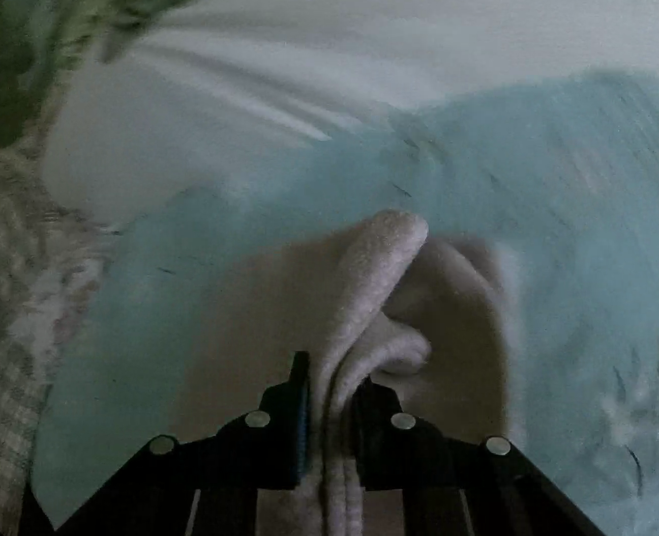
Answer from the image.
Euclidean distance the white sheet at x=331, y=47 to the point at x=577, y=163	28.5 cm
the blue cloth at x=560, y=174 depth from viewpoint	17.8 cm
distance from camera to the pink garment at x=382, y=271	11.7 cm
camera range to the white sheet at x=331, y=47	29.9 cm
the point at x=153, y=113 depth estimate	39.5 cm
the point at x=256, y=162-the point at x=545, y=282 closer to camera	The point at x=545, y=282
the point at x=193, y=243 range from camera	42.1 cm
